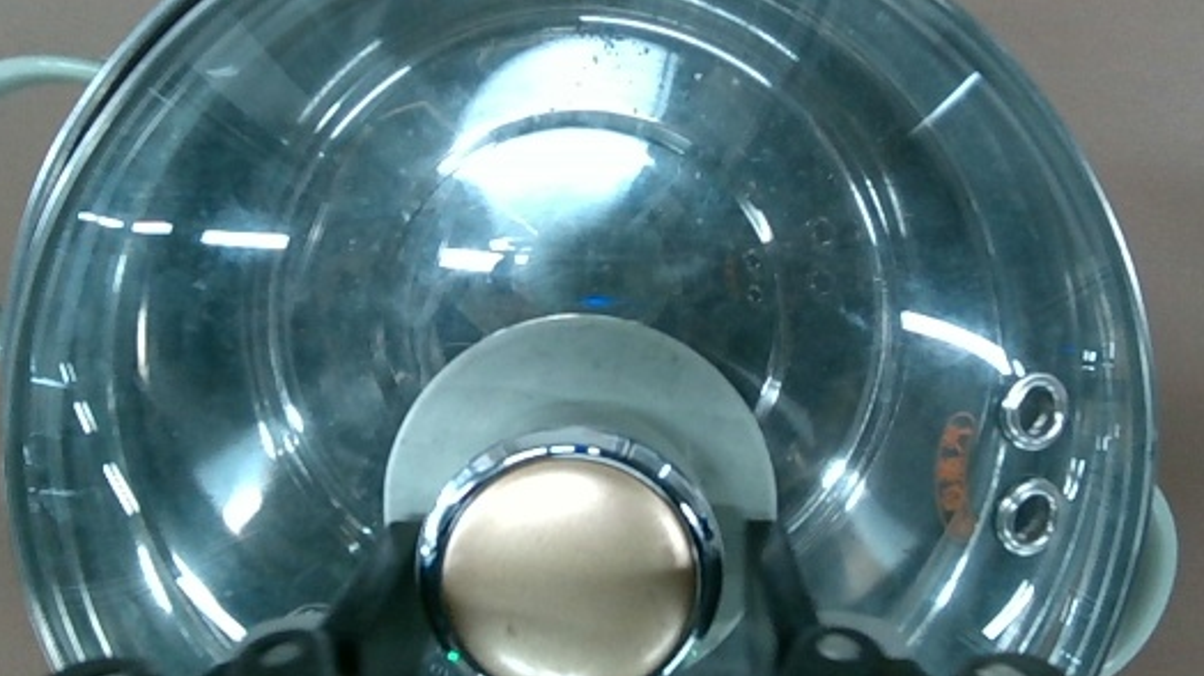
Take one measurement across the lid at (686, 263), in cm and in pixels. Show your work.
True span ≈ 23.5 cm
Endpoints: (19, 262), (1129, 265)
Span in pixels = √((1129 − 19)² + (265 − 262)²) = 1110 px
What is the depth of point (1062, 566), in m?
0.198
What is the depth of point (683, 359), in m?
0.161
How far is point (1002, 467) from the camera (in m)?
0.201
